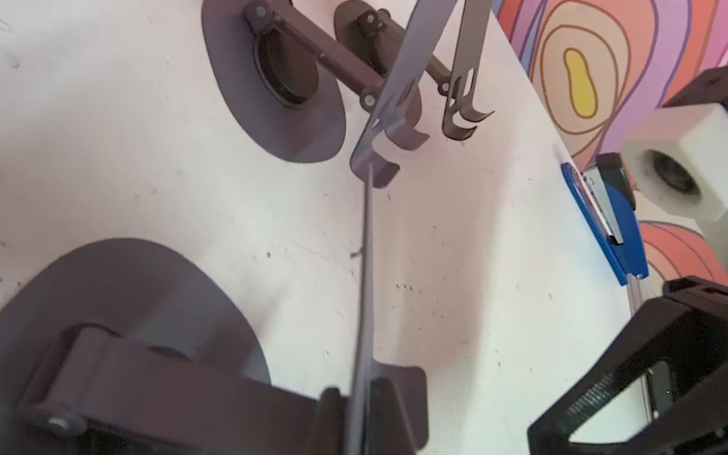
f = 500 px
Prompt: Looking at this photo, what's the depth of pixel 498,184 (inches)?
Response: 15.9

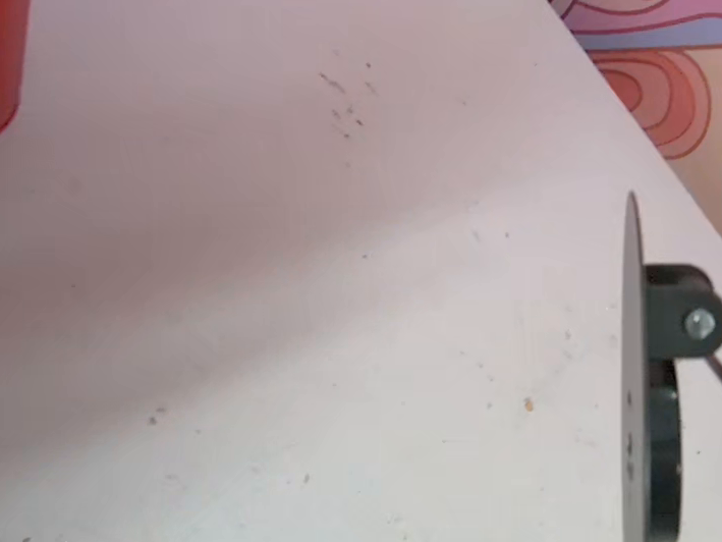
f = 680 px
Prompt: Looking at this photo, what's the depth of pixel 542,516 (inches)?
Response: 13.6

